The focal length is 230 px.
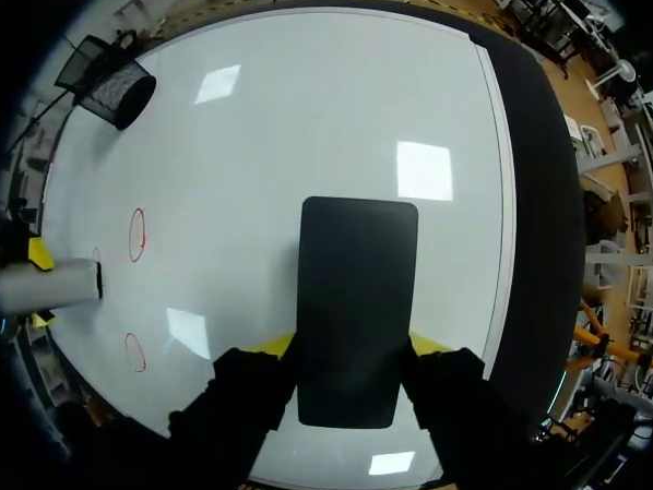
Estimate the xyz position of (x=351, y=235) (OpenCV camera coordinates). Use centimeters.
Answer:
(0.9, -0.4, 8.8)

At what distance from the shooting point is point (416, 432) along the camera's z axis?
15.1cm

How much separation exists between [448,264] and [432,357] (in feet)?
0.322

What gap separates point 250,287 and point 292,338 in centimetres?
7.9

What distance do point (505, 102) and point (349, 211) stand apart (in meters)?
0.235

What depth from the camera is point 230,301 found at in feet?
0.535

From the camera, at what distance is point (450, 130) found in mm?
154

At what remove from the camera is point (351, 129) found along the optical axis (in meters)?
0.159

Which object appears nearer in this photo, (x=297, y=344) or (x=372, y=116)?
(x=297, y=344)

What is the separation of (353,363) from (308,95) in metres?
0.191

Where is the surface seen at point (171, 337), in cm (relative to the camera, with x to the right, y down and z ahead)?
(-14.7, 8.5, 16.7)

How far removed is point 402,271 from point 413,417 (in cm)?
16.5

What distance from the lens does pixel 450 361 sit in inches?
2.67

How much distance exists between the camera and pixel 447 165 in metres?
0.154

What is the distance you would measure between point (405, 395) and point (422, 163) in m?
0.188

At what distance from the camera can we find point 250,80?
0.545 feet

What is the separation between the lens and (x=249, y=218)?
6.41 inches

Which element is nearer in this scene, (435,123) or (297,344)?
(297,344)

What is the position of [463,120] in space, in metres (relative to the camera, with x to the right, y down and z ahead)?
(0.117, -0.111, 0.153)

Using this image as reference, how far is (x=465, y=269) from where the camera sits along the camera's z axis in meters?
0.151

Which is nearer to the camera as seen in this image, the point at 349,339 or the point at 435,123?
the point at 349,339
